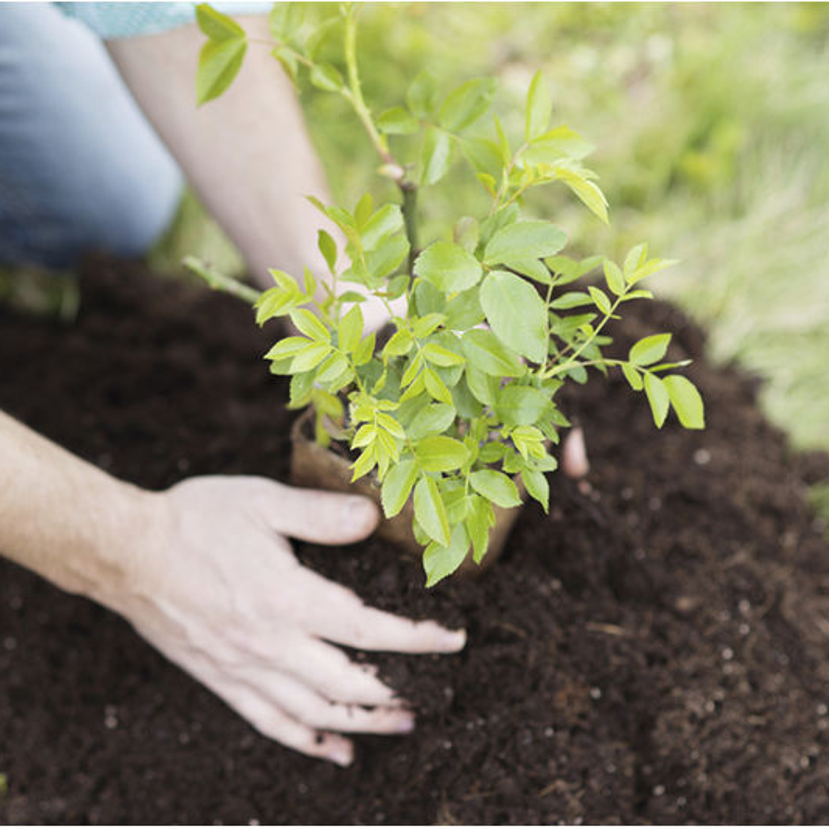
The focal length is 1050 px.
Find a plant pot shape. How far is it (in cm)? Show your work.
Location: (392, 528)
Edge pixels: (293, 453), (498, 556)
Apparent span = √((498 - 293)² + (556 - 453)²) = 229 px
True span ≈ 12.0 cm
Distance from the camera = focal length × true span / apparent span = 1050 × 12.0 / 229 = 55.0 cm
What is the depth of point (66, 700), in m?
0.645
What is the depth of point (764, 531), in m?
0.666
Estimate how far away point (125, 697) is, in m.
0.639
